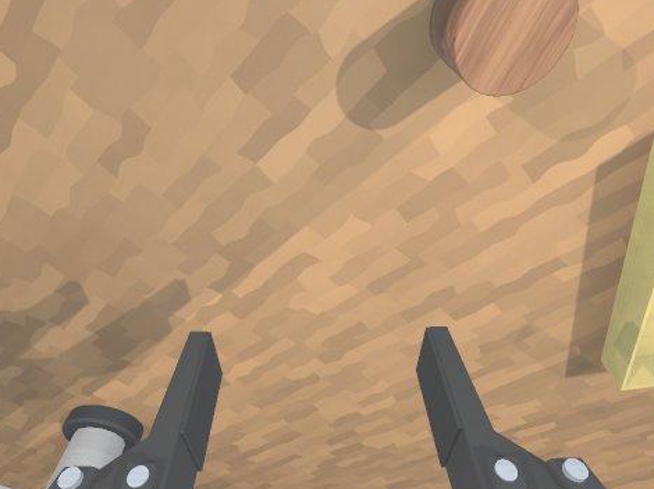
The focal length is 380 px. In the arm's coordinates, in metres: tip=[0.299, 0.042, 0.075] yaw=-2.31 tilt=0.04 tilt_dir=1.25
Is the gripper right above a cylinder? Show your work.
Cylinder: at (504, 22)
Spot straight below the gripper: (324, 157)
Error right in the picture ≈ 0.073 m
Error up in the picture ≈ 0.077 m
Picture right, in the arm's axes = (cos(yaw), sin(yaw)) = (cos(-2.31), sin(-2.31)) = (-0.674, -0.739)
Picture up, in the arm's axes = (-sin(yaw), cos(yaw)) = (0.739, -0.674)
Move = error right * picture right + error up * picture up = 0.073 * (-0.674, -0.739) + 0.077 * (0.739, -0.674) = (0.008, -0.106) m
New position = tip + move = (0.299, 0.042) + (0.008, -0.106) = (0.307, -0.064) m
Distance to move = sqrt(0.008^2 + (-0.106)^2) = 0.106 m
Lined up (within 0.02 m)? 0.106 >= 0.02, so no
